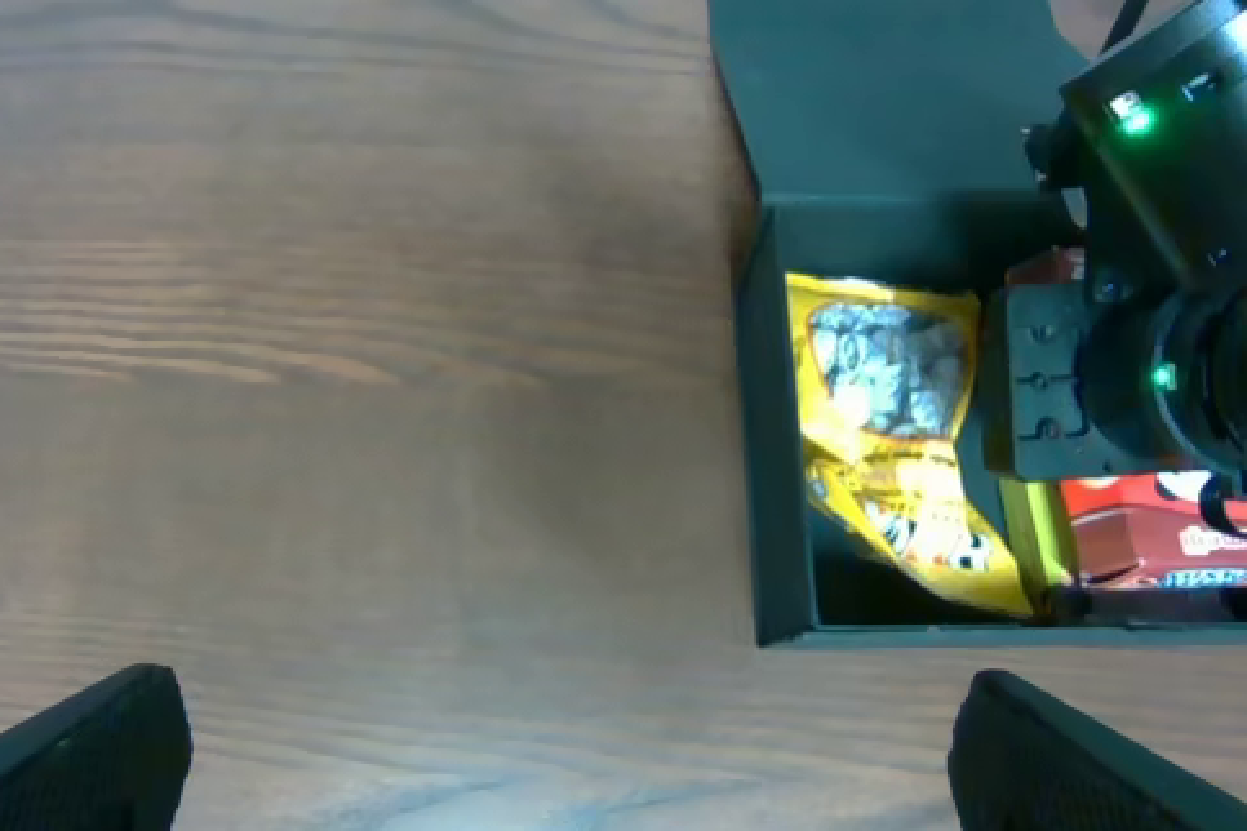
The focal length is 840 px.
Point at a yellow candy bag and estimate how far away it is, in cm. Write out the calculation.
Location: (879, 339)
Edges: (873, 285), (927, 588)
Apparent size = √((927 - 873)² + (588 - 285)²) = 308 px
Physical size ≈ 14.2 cm
Distance from the camera = focal length · physical size / apparent size = 840 · 14.2 / 308 = 38.7 cm
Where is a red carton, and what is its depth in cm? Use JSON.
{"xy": [1150, 545], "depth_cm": 30.7}
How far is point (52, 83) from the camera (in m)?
0.483
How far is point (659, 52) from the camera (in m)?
0.482
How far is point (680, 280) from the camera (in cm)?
43.4
